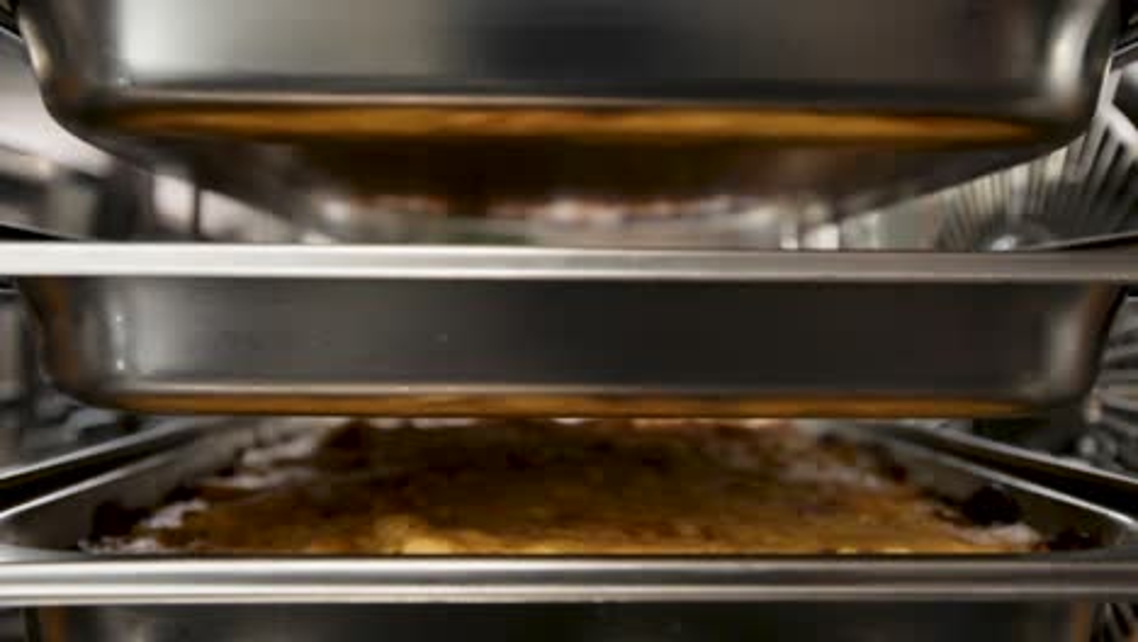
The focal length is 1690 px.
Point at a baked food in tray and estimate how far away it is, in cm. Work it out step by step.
Position in the image: (562, 494)
Opposite edges: (88, 545), (1029, 531)
Size in pixels = √((1029 - 88)² + (545 - 531)²) = 941 px
True size ≈ 28.0 cm
Distance from the camera = focal length × true size / size in pixels = 1690 × 28.0 / 941 = 50.3 cm
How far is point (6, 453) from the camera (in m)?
0.473
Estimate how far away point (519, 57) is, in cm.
37.9
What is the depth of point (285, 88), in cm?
37.9
